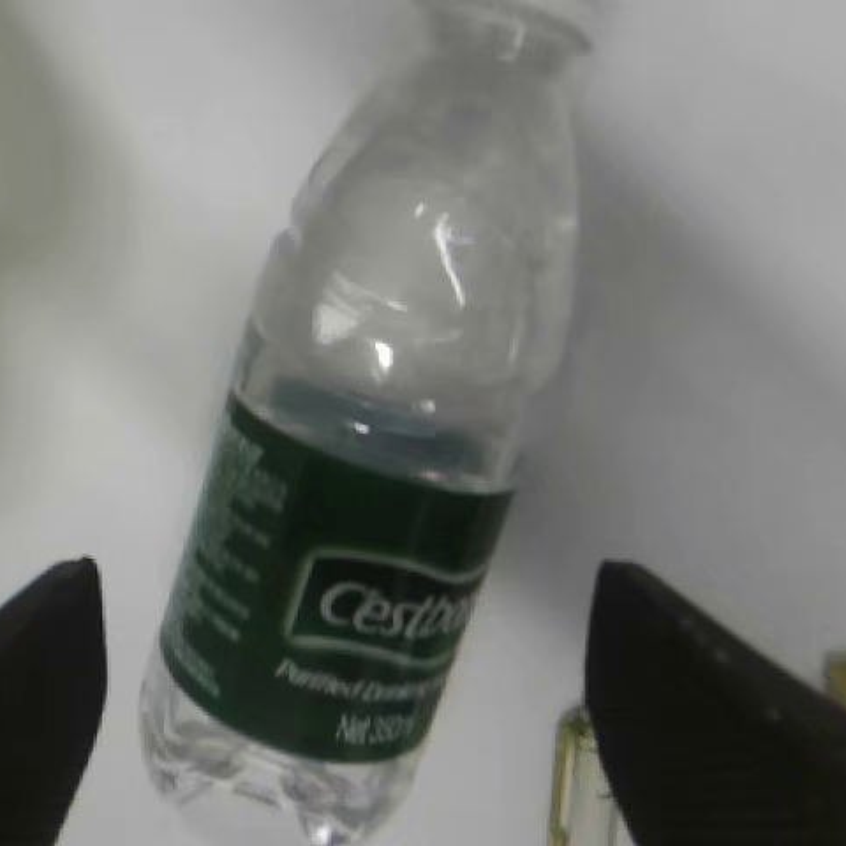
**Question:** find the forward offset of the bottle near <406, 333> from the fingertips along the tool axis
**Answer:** Around 0.061 metres

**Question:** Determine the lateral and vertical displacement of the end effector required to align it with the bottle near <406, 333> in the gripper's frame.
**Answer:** Right 0.014 metres, then up 0.023 metres

